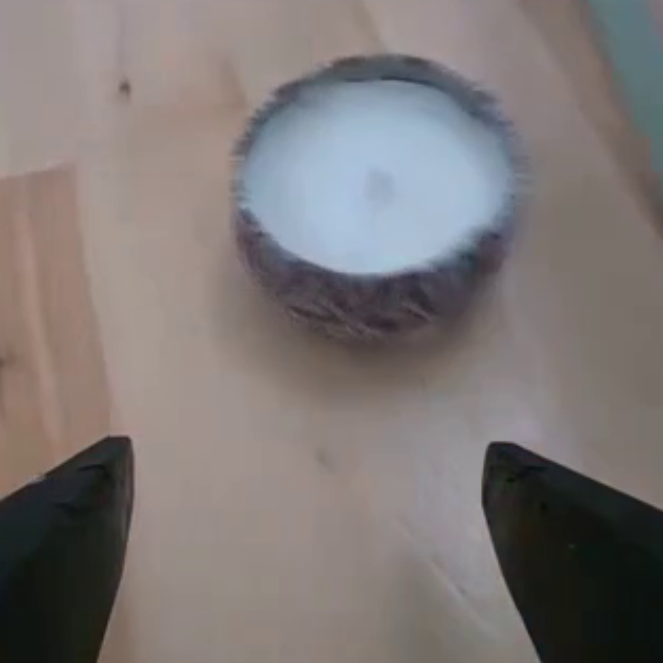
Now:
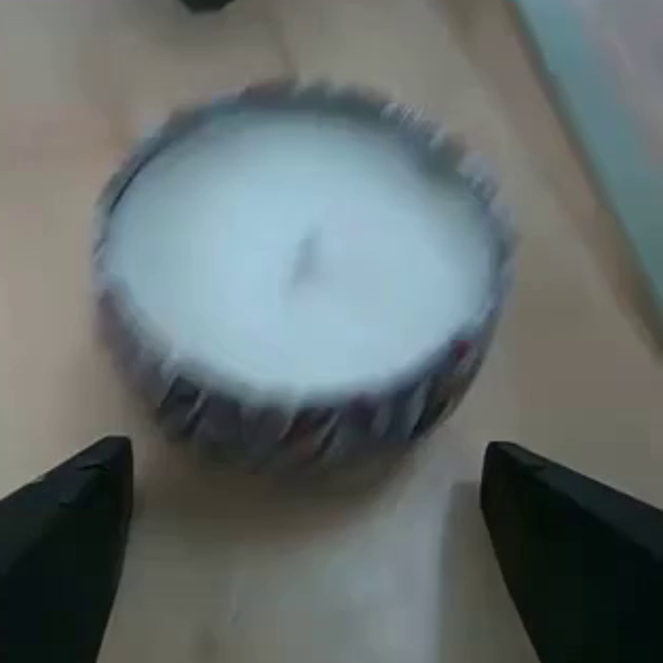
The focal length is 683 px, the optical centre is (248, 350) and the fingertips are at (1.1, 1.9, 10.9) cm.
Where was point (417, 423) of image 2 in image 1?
[462, 296]
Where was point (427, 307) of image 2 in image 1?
[464, 210]
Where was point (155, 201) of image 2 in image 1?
[278, 148]
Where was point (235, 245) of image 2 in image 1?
[334, 176]
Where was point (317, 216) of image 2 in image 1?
[387, 154]
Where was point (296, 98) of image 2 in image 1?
[374, 67]
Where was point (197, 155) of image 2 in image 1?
[299, 116]
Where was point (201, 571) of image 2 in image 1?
[315, 409]
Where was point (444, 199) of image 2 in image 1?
[479, 134]
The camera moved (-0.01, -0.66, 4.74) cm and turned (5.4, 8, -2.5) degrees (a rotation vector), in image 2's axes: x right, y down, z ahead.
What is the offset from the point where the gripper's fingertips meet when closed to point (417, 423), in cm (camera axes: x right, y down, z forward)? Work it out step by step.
In image 1: (462, 296)
Lens distortion: small
With the camera's turn undone = (462, 296) rotated by (-5.4, -8, 2.5) degrees = (361, 368)
Disparity in x = 361 - 417 = -56 px
Pixels from centre = 361 - 248 = 113 px
Depth = (focal length * move right - pixels from centre * move ahead) / disparity = (683 * (-0.01) - 113 * 4.74) / (-56) = (-6.83 - 535.62) / (-56) = -542.45 / (-56) = 9.7 cm
Right of the camera = (x - centre x) * depth / focal length = (417 - 248) * 9.7 / 683 = 2.4 cm
Down from the camera = (y - centre y) * depth / focal length = (423 - 350) * 9.7 / 683 = 1.0 cm
Offset = (right, down, depth) - fingertips = (2.4, 1.0, 9.7) - (1.1, 1.9, 10.9) = (1.3, -0.9, -1.2) cm
If I closed now, would that point be between the fingertips? maybe
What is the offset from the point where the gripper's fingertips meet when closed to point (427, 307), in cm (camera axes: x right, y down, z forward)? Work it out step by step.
In image 1: (464, 210)
Lens distortion: small
With the camera's turn undone = (464, 210) rotated by (-5.4, -8, 2.5) degrees = (365, 287)
Disparity in x = 365 - 427 = -62 px
Pixels from centre = 365 - 248 = 117 px
Depth = (focal length * move right - pixels from centre * move ahead) / disparity = (683 * (-0.01) - 117 * 4.74) / (-62) = (-6.83 - 554.58) / (-62) = -561.41 / (-62) = 9.1 cm
Right of the camera = (x - centre x) * depth / focal length = (427 - 248) * 9.1 / 683 = 2.4 cm
Down from the camera = (y - centre y) * depth / focal length = (307 - 350) * 9.1 / 683 = -0.6 cm
Offset = (right, down, depth) - fingertips = (2.4, -0.6, 9.1) - (1.1, 1.9, 10.9) = (1.3, -2.5, -1.8) cm
If I closed now, would that point be between the fingertips? no
